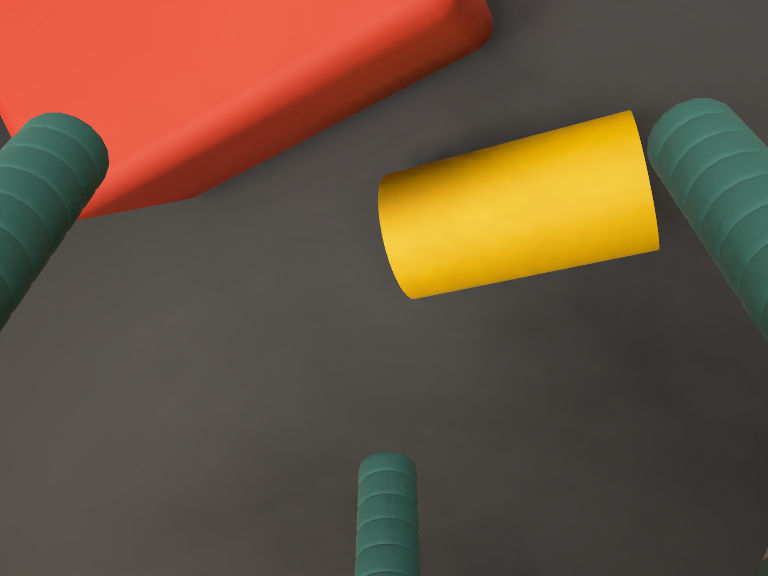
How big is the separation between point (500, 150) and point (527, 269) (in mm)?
38

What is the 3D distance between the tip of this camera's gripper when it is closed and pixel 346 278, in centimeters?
14.1

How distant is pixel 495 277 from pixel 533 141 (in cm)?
4.4

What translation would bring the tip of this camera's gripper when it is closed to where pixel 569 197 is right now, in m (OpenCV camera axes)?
(0.054, -0.024, 0.068)

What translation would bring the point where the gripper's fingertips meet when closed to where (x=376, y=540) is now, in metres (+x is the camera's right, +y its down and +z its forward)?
(-0.001, 0.055, 0.015)

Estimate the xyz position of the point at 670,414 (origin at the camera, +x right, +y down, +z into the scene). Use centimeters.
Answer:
(10.4, 4.6, 24.8)

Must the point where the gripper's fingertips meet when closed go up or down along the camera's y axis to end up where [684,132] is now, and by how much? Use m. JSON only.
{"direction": "up", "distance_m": 0.021}

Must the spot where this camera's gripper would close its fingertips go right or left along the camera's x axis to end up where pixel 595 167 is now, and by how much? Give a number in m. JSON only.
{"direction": "right", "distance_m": 0.061}

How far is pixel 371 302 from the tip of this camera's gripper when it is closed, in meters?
0.14

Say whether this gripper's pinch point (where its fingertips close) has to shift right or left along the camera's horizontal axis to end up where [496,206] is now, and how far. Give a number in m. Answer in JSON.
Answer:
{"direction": "right", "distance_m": 0.034}

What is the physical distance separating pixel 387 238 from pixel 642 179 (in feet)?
0.25

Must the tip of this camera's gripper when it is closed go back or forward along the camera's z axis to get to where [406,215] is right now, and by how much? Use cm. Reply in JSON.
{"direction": "forward", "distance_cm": 8.4}

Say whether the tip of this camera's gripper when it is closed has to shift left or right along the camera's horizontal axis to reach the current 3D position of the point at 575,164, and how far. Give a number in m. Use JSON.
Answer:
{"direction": "right", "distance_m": 0.056}

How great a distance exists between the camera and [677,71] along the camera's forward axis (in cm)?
22.2

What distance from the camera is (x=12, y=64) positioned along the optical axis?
0.20m

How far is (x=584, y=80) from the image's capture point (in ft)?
0.76

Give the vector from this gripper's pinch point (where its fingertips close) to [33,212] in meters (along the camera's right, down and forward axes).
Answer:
(-0.046, -0.008, -0.040)

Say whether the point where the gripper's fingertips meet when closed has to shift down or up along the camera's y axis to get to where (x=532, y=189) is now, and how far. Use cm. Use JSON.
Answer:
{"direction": "up", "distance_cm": 2.7}

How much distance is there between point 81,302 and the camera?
30.8 cm

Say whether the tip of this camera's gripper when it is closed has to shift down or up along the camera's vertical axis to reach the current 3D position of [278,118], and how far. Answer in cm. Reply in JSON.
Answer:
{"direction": "up", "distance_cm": 4.6}
